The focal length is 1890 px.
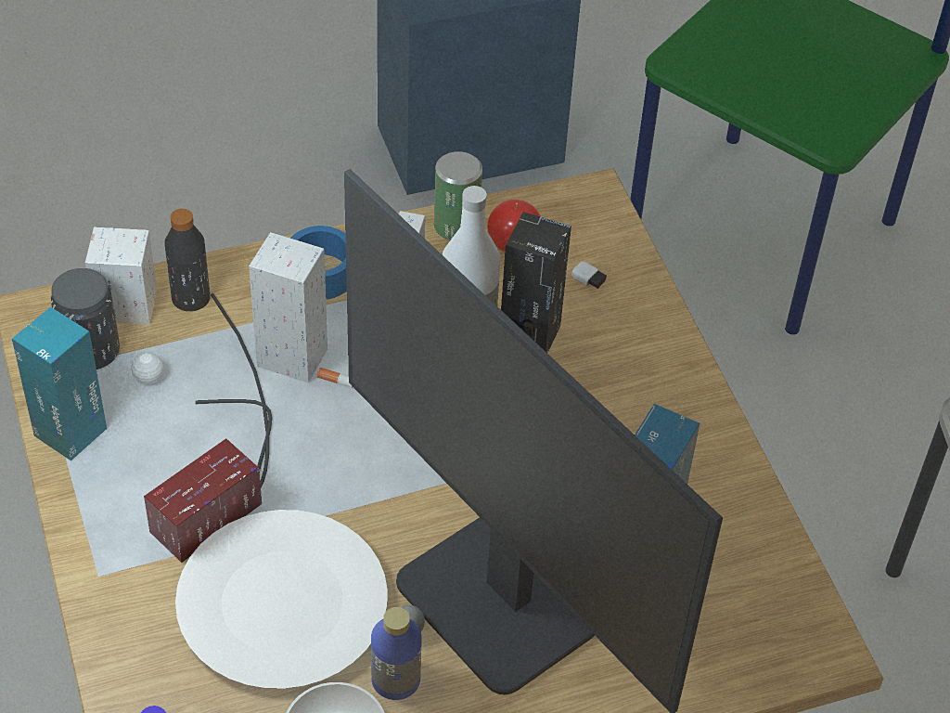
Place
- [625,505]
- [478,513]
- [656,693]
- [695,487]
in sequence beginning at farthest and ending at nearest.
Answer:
[695,487] → [478,513] → [656,693] → [625,505]

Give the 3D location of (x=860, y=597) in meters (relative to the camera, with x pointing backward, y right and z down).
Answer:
(-3.291, 0.670, 0.418)

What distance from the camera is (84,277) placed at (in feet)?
8.151

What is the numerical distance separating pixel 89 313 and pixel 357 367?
1.290 feet

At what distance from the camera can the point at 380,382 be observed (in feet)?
7.487

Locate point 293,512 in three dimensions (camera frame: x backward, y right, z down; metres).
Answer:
(-2.392, -0.229, 0.196)

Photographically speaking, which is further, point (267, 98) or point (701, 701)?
point (267, 98)

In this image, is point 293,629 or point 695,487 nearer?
point 293,629

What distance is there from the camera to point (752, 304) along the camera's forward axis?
372.6cm

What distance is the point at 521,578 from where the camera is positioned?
2.266m

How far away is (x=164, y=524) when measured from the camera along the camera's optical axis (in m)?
2.322

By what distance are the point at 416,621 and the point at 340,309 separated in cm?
54.1

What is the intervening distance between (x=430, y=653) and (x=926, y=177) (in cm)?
209.6

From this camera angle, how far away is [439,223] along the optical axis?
2.713 m

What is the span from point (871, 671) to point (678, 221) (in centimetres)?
170.7

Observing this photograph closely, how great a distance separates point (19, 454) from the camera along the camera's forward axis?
3423 millimetres

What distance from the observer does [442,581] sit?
2.340 meters
